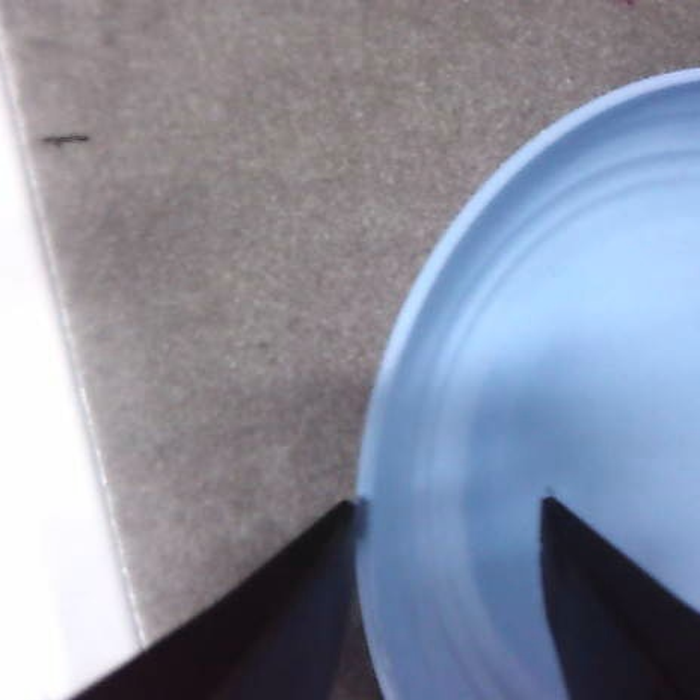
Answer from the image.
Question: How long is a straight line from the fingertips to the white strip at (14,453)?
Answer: About 8.7 centimeters

